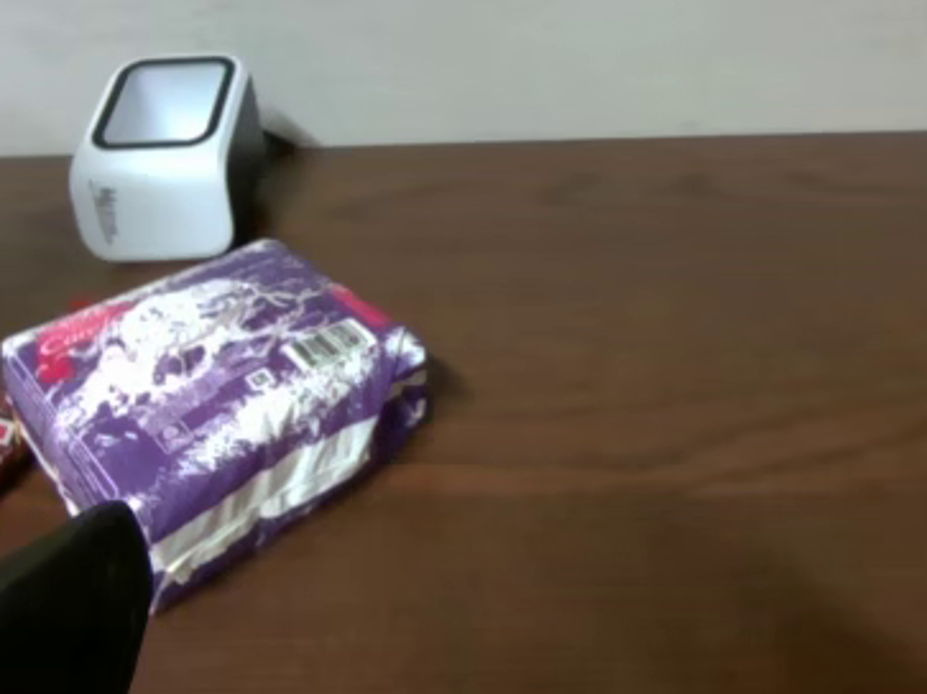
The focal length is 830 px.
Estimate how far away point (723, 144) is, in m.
0.59
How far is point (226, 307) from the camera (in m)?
0.32
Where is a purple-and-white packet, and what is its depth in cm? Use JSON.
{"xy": [226, 389], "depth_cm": 28.2}
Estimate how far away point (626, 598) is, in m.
0.28
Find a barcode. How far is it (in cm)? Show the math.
Pixel: (338, 338)
Edges: (293, 358), (366, 329)
Apparent size = √((366 − 293)² + (358 − 329)²) = 79 px
Real size ≈ 2.9 cm
Depth = focal length × real size ÷ apparent size = 830 × 2.9 ÷ 79 = 30.5 cm
